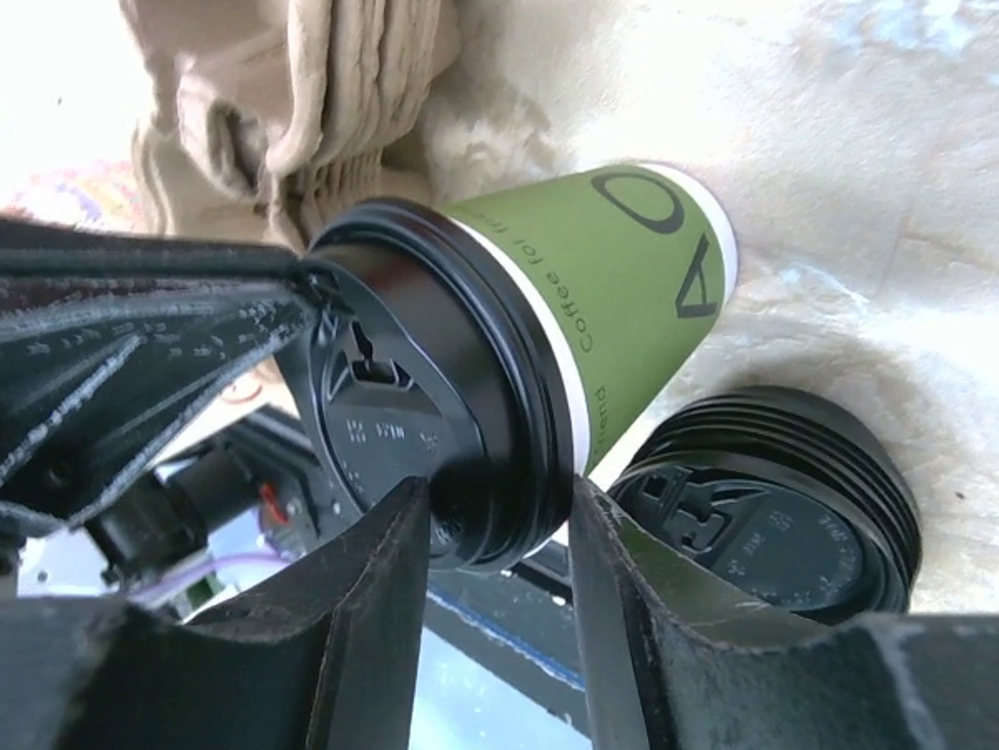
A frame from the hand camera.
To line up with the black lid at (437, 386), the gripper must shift left.
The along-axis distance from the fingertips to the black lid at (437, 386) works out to 0.2 inches.
